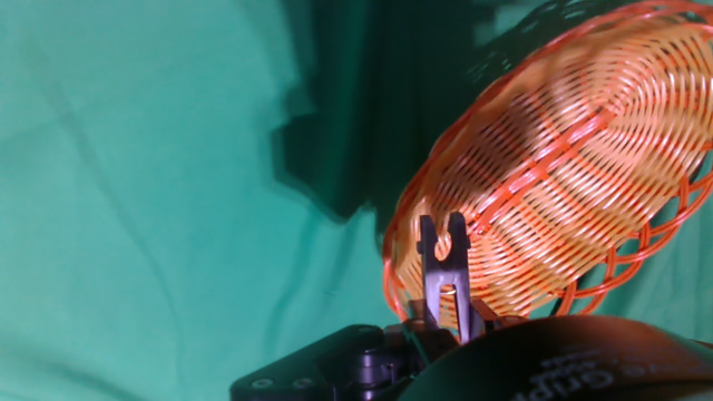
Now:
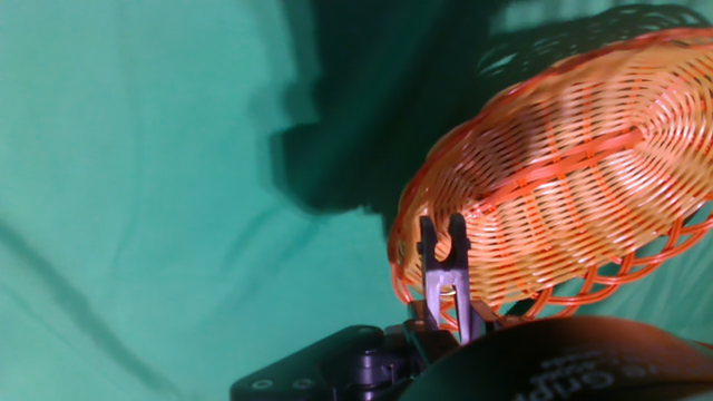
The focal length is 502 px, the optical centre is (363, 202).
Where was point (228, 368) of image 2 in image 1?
out of view
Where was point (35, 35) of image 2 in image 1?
[54, 227]
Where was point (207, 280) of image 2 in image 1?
[259, 363]
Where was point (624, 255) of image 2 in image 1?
[640, 228]
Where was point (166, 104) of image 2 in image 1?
[170, 240]
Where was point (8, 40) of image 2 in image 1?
[37, 238]
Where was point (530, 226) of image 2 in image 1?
[534, 229]
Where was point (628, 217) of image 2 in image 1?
[634, 188]
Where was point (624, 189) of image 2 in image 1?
[618, 165]
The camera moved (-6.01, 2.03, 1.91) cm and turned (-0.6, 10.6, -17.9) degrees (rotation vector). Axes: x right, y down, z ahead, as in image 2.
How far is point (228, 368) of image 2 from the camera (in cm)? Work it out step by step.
Same point in image 1: out of view, so can't triangulate
Estimated depth: about 30.2 cm
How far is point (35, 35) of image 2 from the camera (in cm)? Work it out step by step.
Same point in image 1: (54, 227)
Lens distortion: small
Without the rotation = (54, 227) rotated by (0.6, -10.6, 17.9) degrees = (-81, 99)
Shift in x = -81 - 35 = -116 px
Pixels from centre = -81 - 363 = -444 px
Depth = (focal length * move right - pixels from centre * move ahead) / shift = (502 * (-6.01) - (-444) * 1.91) / (-116) = (-3017.02 - (-848.04)) / (-116) = -2168.98 / (-116) = 18.7 cm
